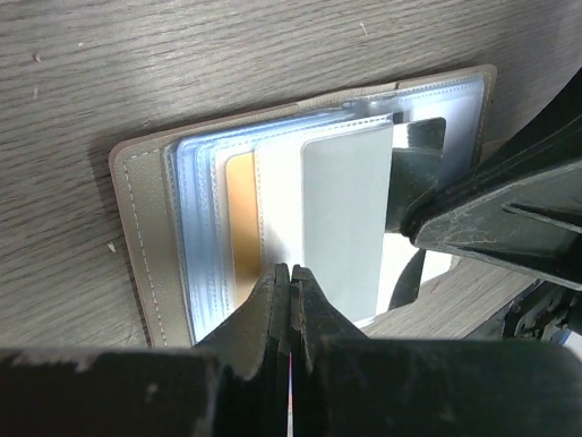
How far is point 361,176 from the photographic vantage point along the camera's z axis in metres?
0.156

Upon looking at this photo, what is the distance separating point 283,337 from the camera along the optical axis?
86 mm

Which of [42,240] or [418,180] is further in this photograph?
[418,180]

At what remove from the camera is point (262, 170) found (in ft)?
0.439

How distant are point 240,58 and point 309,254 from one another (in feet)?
0.231

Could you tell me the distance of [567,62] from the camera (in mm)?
233

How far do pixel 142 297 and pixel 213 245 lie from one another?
26mm

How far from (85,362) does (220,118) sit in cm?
10.3

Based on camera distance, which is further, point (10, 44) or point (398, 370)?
point (10, 44)

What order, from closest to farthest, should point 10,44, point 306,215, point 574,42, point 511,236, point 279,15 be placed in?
1. point 10,44
2. point 279,15
3. point 306,215
4. point 511,236
5. point 574,42

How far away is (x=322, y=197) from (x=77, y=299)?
0.265ft

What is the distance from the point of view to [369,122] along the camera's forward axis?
0.500 feet

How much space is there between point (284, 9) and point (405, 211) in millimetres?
88

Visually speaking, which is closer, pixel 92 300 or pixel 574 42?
pixel 92 300

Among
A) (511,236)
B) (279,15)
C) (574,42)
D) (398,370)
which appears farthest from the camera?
(574,42)

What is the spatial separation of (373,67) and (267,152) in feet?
0.175

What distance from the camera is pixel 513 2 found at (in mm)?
186

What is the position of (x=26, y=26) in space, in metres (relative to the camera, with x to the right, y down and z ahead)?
(-0.056, -0.040, 0.094)

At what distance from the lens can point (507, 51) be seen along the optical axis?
197mm

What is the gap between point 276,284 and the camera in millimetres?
120

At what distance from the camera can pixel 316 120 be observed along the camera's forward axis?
5.51 inches

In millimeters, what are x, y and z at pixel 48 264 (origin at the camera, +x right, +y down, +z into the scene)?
(-64, 12, 117)

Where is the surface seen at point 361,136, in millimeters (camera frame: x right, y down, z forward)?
(24, -28, 150)
